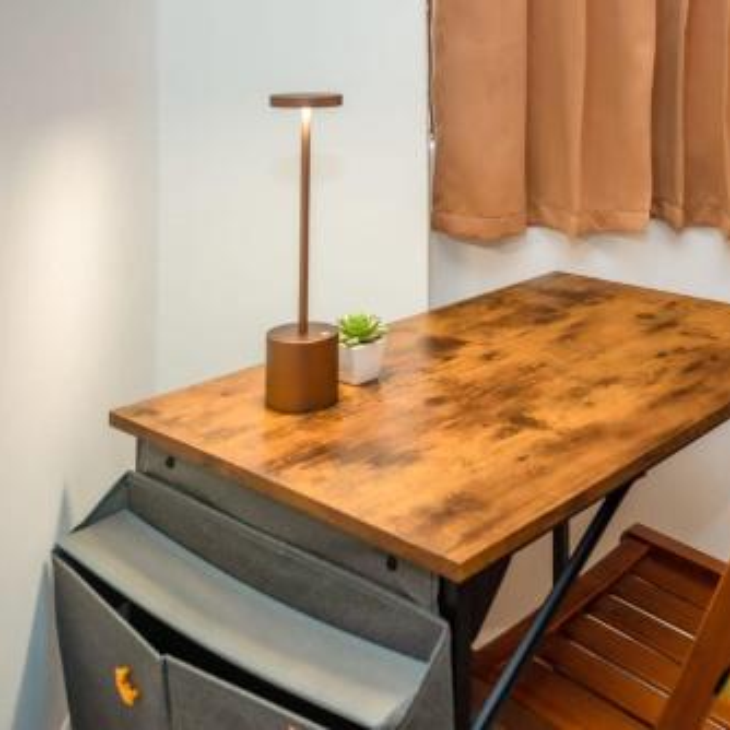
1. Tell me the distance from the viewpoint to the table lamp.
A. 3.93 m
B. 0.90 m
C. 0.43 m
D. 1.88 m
D
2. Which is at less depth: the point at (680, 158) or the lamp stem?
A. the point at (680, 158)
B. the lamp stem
B
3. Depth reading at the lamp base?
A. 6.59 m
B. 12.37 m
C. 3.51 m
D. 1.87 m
D
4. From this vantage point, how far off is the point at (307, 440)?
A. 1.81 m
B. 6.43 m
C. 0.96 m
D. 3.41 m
A
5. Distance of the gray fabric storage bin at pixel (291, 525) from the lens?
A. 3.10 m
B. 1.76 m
B
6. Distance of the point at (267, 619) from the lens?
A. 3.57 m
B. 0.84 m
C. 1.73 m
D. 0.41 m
C
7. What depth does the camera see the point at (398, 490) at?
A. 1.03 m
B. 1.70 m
B
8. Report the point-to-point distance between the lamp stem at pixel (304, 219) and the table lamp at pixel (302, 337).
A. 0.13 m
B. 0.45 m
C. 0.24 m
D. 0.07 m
A
